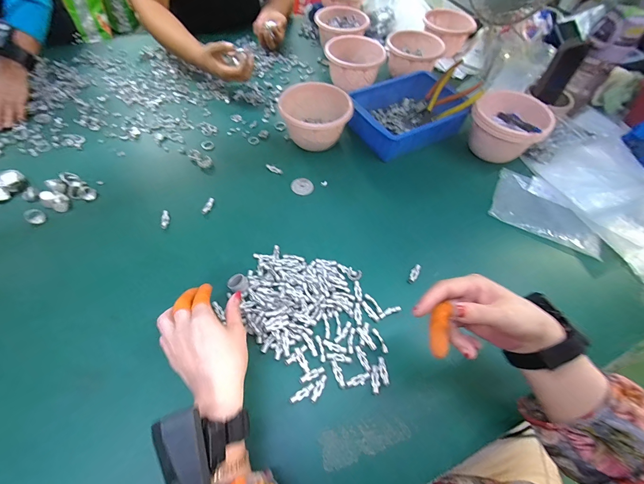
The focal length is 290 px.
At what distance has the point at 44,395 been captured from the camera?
36.0 cm

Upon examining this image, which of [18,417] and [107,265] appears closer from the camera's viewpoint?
[18,417]

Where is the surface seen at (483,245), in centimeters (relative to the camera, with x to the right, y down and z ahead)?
(30.6, 0.7, 54.3)

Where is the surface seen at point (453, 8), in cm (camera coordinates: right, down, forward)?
(43.4, -76.8, 94.4)

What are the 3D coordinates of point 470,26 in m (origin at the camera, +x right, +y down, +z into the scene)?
(0.461, -0.669, 0.892)

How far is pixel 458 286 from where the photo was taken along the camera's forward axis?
28.9 cm

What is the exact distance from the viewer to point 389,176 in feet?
2.009

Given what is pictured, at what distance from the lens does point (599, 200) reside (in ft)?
1.853

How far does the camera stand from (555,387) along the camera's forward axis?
298 mm

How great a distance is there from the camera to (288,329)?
412mm

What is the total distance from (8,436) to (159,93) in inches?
27.79

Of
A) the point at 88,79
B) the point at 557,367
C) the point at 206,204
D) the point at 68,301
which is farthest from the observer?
the point at 88,79

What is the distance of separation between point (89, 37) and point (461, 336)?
2913 millimetres

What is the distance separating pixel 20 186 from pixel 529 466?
1010 mm

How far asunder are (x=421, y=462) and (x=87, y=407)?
0.417 meters

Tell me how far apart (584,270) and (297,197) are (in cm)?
53.6

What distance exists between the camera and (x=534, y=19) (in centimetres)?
82.7

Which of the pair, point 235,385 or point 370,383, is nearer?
point 235,385

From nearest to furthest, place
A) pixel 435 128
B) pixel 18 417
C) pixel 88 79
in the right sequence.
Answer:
pixel 18 417, pixel 435 128, pixel 88 79

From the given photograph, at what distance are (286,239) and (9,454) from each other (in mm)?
424

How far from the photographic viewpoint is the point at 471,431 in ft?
1.189

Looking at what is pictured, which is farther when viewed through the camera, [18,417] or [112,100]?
[112,100]

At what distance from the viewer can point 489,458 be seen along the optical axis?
48.8cm
